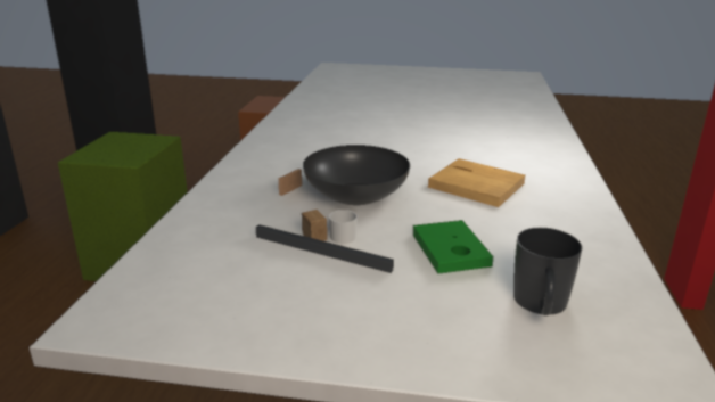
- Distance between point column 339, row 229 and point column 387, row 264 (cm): 10.7 cm
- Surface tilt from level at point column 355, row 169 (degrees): 42 deg
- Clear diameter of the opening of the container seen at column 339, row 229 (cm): 4.1 cm
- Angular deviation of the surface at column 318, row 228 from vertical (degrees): 0 deg
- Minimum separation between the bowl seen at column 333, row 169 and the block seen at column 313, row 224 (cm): 5.6 cm
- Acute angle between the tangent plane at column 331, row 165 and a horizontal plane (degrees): 50 deg
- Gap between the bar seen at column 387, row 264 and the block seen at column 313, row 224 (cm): 1.0 cm
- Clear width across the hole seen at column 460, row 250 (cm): 2.9 cm
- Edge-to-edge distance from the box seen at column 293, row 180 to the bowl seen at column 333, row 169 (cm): 2.0 cm
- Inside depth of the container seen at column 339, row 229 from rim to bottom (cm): 3.2 cm
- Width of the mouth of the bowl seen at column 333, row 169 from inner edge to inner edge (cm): 18.9 cm
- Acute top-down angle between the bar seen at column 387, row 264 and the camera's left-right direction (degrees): 26 deg
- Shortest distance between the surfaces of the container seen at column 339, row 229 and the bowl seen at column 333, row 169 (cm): 4.4 cm
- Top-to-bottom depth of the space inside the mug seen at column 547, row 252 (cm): 8.4 cm
